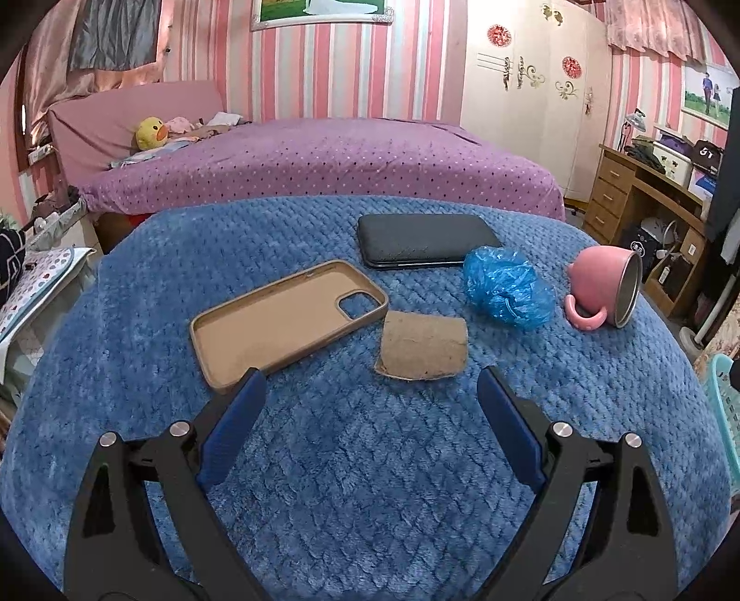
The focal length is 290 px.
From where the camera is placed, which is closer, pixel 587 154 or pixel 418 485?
pixel 418 485

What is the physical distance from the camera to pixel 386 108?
2276 mm

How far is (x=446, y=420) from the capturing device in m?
0.15

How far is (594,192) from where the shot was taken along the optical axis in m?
1.61

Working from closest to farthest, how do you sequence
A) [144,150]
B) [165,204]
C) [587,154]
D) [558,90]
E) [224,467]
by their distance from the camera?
[224,467], [165,204], [144,150], [558,90], [587,154]

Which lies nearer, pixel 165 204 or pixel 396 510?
pixel 396 510

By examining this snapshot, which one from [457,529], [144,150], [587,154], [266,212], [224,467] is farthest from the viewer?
[587,154]

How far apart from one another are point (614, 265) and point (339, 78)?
277.4 centimetres

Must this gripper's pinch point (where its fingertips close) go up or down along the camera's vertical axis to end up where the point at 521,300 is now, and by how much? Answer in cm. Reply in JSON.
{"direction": "up", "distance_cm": 3.0}

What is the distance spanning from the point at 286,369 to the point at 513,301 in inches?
6.50

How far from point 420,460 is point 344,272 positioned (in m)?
0.17

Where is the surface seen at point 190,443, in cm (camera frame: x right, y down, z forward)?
(-5.2, 4.3, 6.2)

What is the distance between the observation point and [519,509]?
0.10m

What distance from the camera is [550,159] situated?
195.2cm

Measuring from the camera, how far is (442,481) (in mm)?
123

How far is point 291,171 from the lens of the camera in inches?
31.86

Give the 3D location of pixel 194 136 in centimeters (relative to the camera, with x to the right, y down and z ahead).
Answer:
(-114.8, -102.9, 138.7)

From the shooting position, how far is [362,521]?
4.15 inches

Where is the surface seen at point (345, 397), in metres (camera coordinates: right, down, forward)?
(-0.015, 0.062, 0.163)

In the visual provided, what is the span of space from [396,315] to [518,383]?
0.10 metres

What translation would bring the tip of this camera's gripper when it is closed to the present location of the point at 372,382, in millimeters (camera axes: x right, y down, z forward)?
(2, 20, 42)

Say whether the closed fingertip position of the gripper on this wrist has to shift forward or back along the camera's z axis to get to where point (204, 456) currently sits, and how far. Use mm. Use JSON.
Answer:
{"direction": "back", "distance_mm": 71}

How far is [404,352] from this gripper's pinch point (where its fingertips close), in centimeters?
4.1

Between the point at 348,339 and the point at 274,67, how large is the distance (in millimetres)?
2922

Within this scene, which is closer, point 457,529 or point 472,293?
point 457,529

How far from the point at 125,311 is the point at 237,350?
5.40 inches

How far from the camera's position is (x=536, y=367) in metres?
0.18
